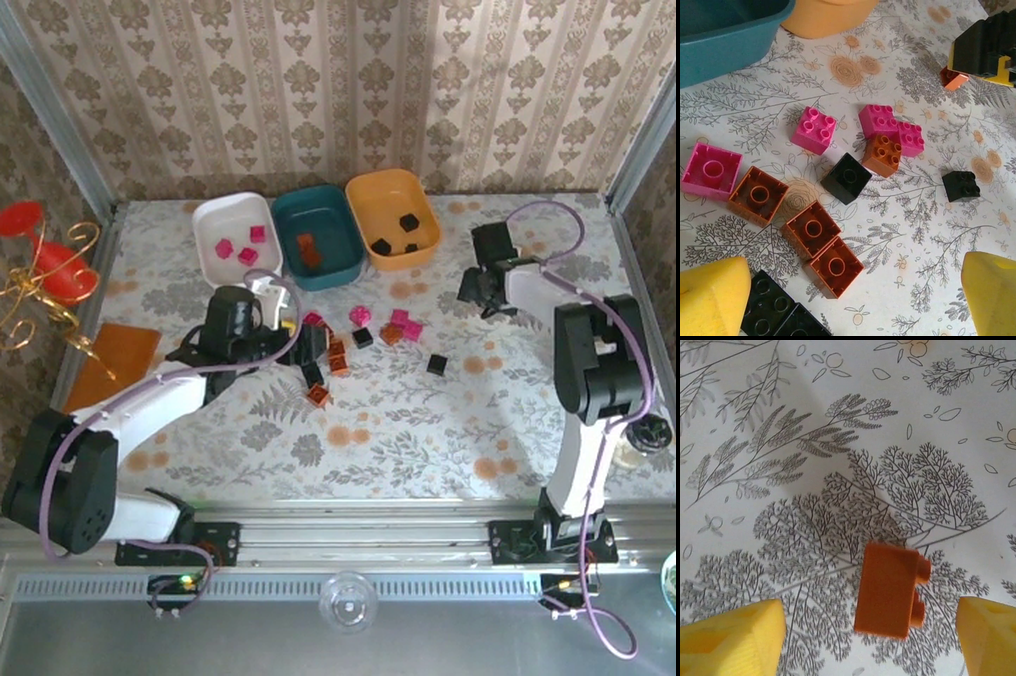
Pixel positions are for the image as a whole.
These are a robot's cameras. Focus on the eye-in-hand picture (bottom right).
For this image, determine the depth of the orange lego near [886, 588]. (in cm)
9.5 cm
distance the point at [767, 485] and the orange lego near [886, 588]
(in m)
0.077 m
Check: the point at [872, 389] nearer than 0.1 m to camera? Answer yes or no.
No
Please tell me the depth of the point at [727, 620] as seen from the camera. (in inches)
3.0 in
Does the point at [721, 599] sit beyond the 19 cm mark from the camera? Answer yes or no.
No
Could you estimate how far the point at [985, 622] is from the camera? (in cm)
7.0 cm
